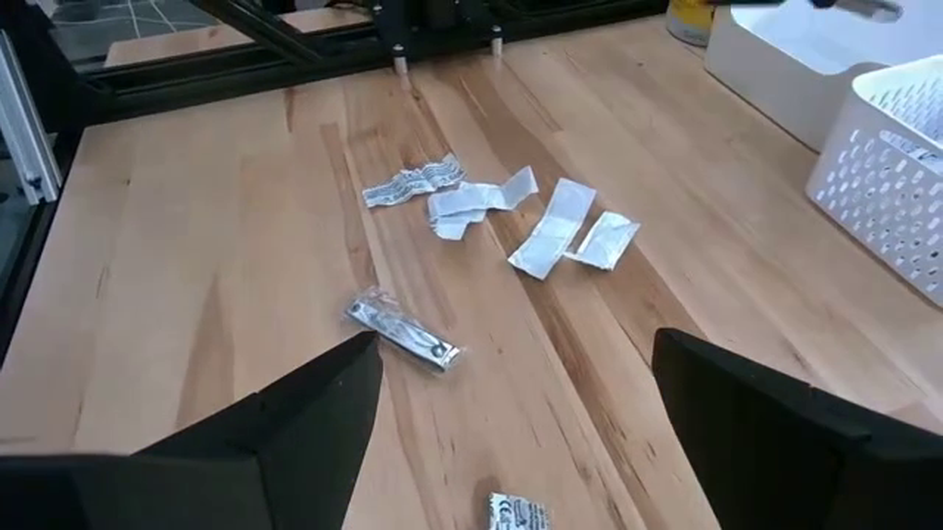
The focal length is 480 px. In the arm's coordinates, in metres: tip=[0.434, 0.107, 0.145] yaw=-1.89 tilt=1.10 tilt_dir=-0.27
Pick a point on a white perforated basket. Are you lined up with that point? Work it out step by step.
White perforated basket: pixel (875, 183)
Where the gripper would land if it went straight down: (535, 525)
Error right in the image ≈ 0.226 m
Error up in the image ≈ 0.179 m
Image right, in the arm's axes = (cos(yaw), sin(yaw)) = (cos(-1.89), sin(-1.89)) = (-0.314, -0.949)
Image up, in the arm's axes = (-sin(yaw), cos(yaw)) = (0.949, -0.314)
Move = error right × image right + error up × image up = 0.226 × (-0.314, -0.949) + 0.179 × (0.949, -0.314) = (0.099, -0.271) m
New position = tip + move = (0.434, 0.107) + (0.099, -0.271) = (0.533, -0.164) m
Length of the move = √(0.099² + (-0.271)²) = 0.289 m
Lined up (within 0.02 m)? 0.289 ≥ 0.02, so no
